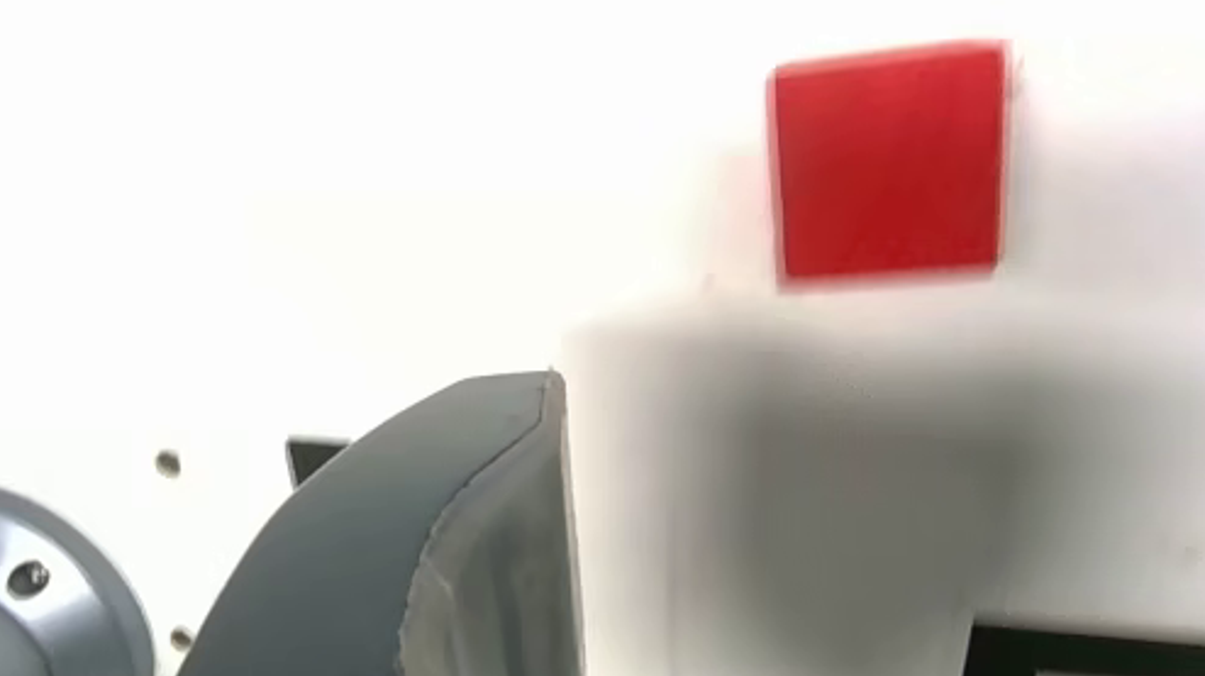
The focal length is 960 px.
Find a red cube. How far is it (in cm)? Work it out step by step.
Pixel: (889, 140)
Opposite edges: (771, 170), (1004, 154)
Span in the image = √((1004 - 771)² + (170 - 154)²) = 234 px
Real span ≈ 4.9 cm
Depth = focal length × real span / span in the image = 960 × 4.9 / 234 = 20.1 cm
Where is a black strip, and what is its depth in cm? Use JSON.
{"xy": [1008, 657], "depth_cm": 25.4}
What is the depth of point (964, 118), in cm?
20.0
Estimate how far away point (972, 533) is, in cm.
24.1
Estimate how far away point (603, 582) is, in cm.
27.0
